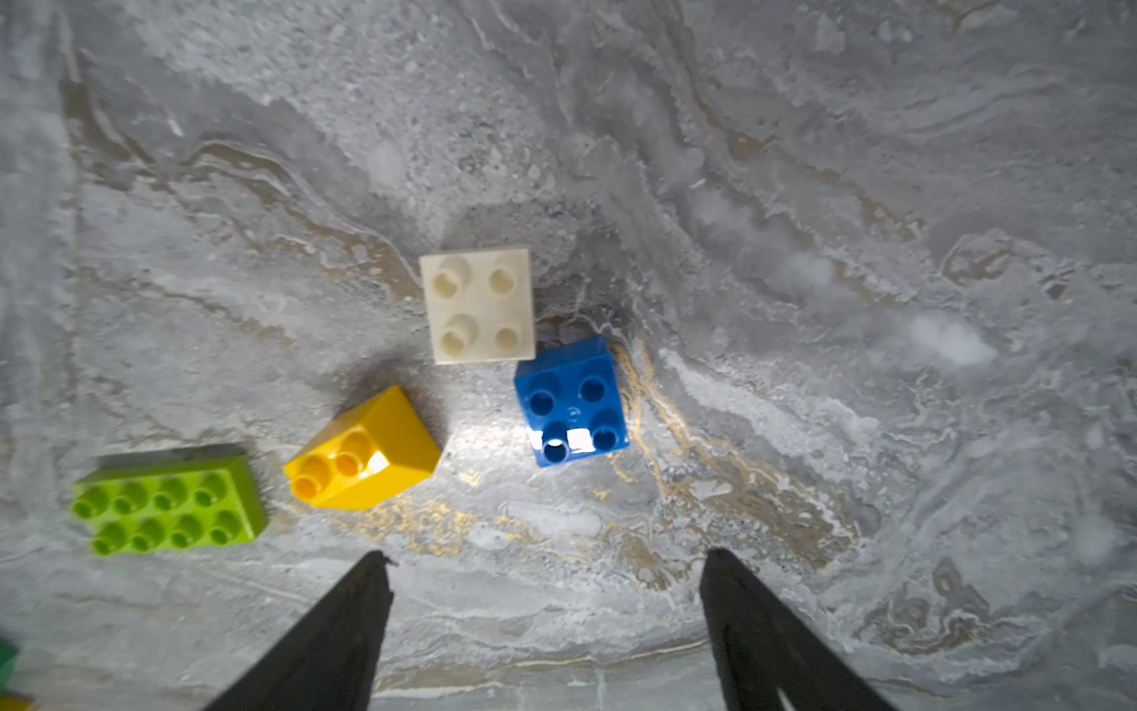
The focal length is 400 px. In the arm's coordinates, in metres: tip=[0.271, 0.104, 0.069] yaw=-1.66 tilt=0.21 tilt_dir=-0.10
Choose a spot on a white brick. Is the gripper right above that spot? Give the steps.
White brick: at (478, 305)
Spot straight below the gripper: (553, 445)
Gap right in the picture ≈ -0.023 m
Gap up in the picture ≈ 0.054 m
Picture right, in the arm's axes = (cos(yaw), sin(yaw)) = (cos(-1.66), sin(-1.66)) = (-0.089, -0.996)
Picture up, in the arm's axes = (-sin(yaw), cos(yaw)) = (0.996, -0.089)
Move = gap right × picture right + gap up × picture up = -0.023 × (-0.089, -0.996) + 0.054 × (0.996, -0.089) = (0.056, 0.018) m
Target = tip + move = (0.271, 0.104) + (0.056, 0.018) = (0.327, 0.122) m
Distance to move = √(0.056² + 0.018²) = 0.059 m
Lined up (within 0.02 m)? 0.059 ≥ 0.02, so no
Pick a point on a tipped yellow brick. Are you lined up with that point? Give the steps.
Tipped yellow brick: at (363, 455)
Spot straight below the gripper: (553, 445)
Gap right in the picture ≈ -0.059 m
Gap up in the picture ≈ 0.011 m (as if seen from straight overhead; perspective puts the point's pixel below the landing spot)
Picture right, in the arm's axes = (cos(yaw), sin(yaw)) = (cos(-1.66), sin(-1.66)) = (-0.089, -0.996)
Picture up, in the arm's axes = (-sin(yaw), cos(yaw)) = (0.996, -0.089)
Move = gap right × picture right + gap up × picture up = -0.059 × (-0.089, -0.996) + 0.011 × (0.996, -0.089) = (0.016, 0.058) m
Target = tip + move = (0.271, 0.104) + (0.016, 0.058) = (0.287, 0.162) m
Distance to move = √(0.016² + 0.058²) = 0.060 m
Lined up (within 0.02 m)? 0.060 ≥ 0.02, so no
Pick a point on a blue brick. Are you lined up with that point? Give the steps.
Blue brick: at (571, 401)
Spot straight below the gripper: (553, 445)
Gap right in the picture ≈ 0.005 m
Gap up in the picture ≈ 0.026 m
Picture right, in the arm's axes = (cos(yaw), sin(yaw)) = (cos(-1.66), sin(-1.66)) = (-0.089, -0.996)
Picture up, in the arm's axes = (-sin(yaw), cos(yaw)) = (0.996, -0.089)
Move = gap right × picture right + gap up × picture up = 0.005 × (-0.089, -0.996) + 0.026 × (0.996, -0.089) = (0.025, -0.007) m
Target = tip + move = (0.271, 0.104) + (0.025, -0.007) = (0.296, 0.097) m
Distance to move = √(0.025² + (-0.007)²) = 0.026 m
Lined up (within 0.02 m)? 0.026 ≥ 0.02, so no
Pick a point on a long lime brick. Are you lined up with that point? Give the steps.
Long lime brick: at (169, 499)
Spot straight below the gripper: (553, 445)
Gap right in the picture ≈ -0.149 m
Gap up in the picture ≈ -0.020 m
Picture right, in the arm's axes = (cos(yaw), sin(yaw)) = (cos(-1.66), sin(-1.66)) = (-0.089, -0.996)
Picture up, in the arm's axes = (-sin(yaw), cos(yaw)) = (0.996, -0.089)
Move = gap right × picture right + gap up × picture up = -0.149 × (-0.089, -0.996) + (-0.020) × (0.996, -0.089) = (-0.007, 0.150) m
Target = tip + move = (0.271, 0.104) + (-0.007, 0.150) = (0.264, 0.254) m
Distance to move = √((-0.007)² + 0.150²) = 0.150 m
Lined up (within 0.02 m)? 0.150 ≥ 0.02, so no
